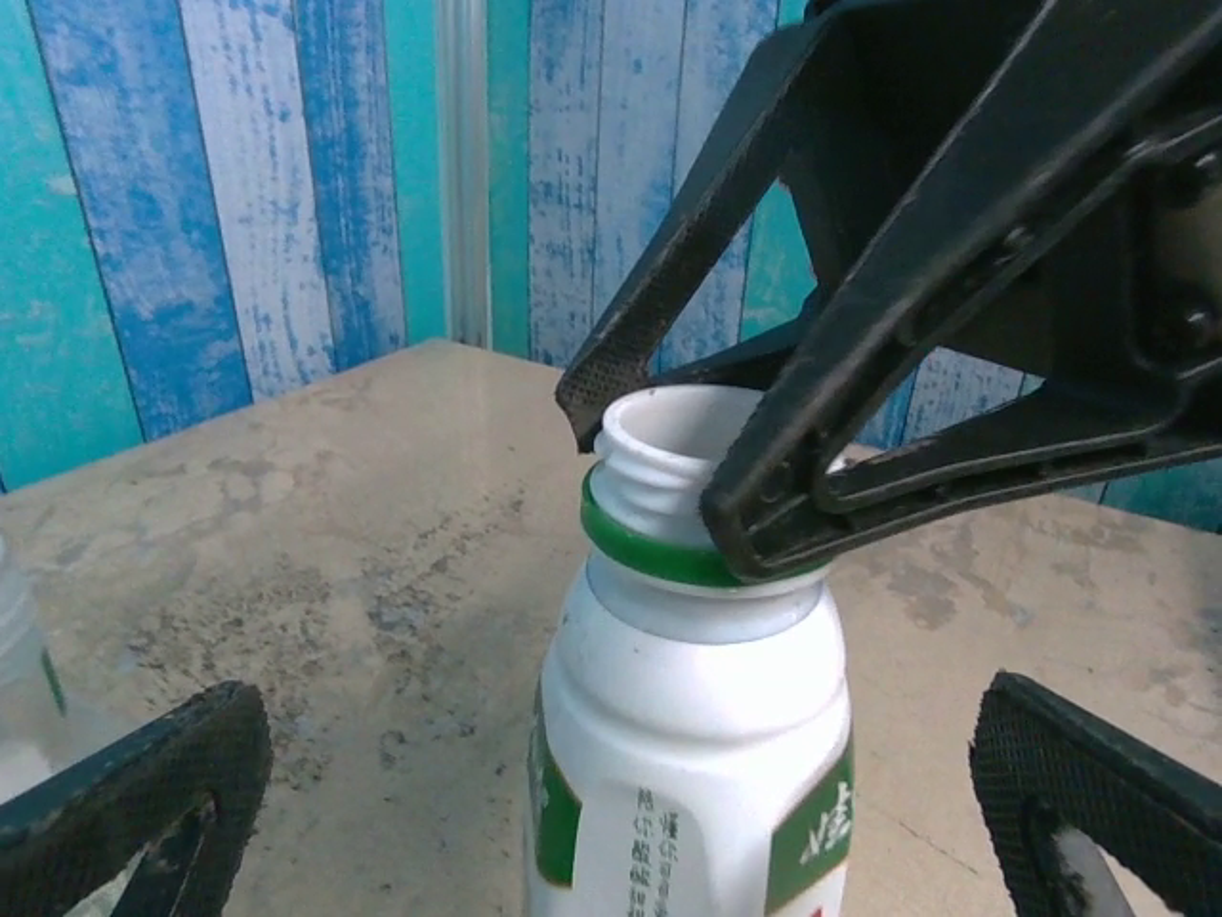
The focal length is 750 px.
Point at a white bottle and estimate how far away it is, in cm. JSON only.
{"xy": [690, 768], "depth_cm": 10.5}
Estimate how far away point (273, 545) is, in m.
0.440
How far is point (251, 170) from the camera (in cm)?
58.7
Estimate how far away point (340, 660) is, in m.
0.358
